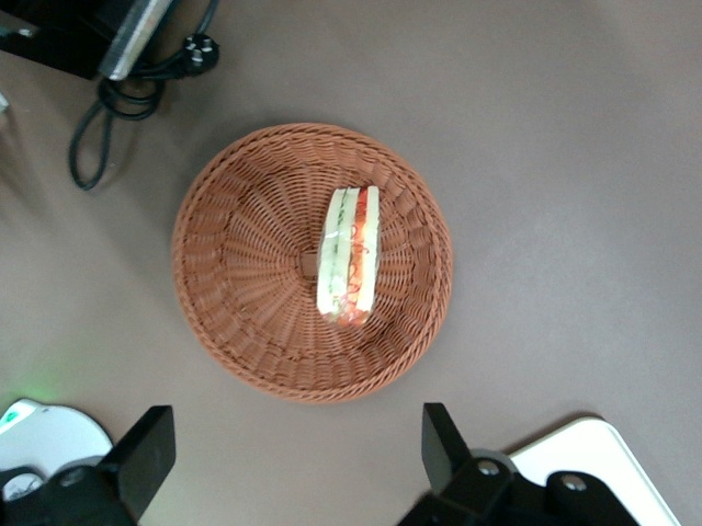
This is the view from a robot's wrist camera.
distance camera to the sandwich seen at column 349, row 254 - 14.8 inches
camera range to the cream tray seen at column 599, row 450 - 19.6 inches
estimated depth of the reddish-brown woven basket seen at column 241, row 220 - 18.6 inches
lens-to-point column 616, row 237 distance - 17.6 inches
